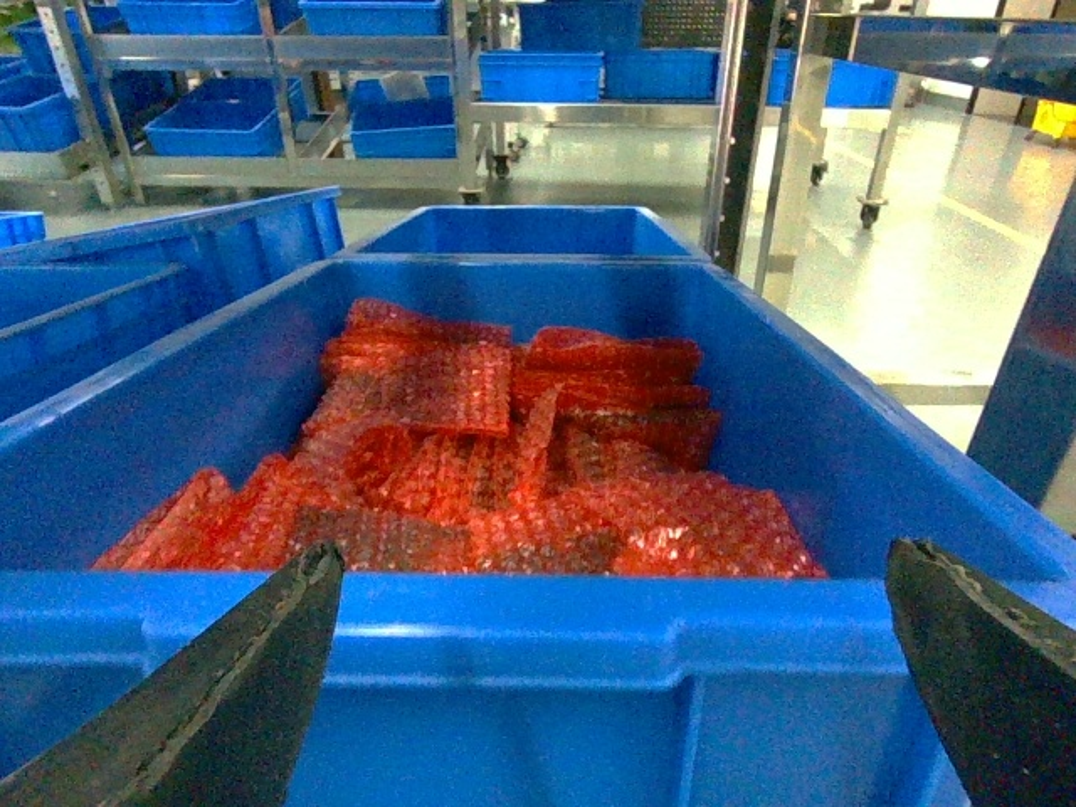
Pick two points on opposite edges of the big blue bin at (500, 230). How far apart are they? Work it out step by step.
True size ≈ 35.3 cm
Endpoints: (391, 228), (678, 234)
Apparent size = √((678 − 391)² + (234 − 228)²) = 287 px
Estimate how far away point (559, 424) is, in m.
0.49
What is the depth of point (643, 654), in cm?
15.3
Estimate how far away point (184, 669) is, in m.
0.07
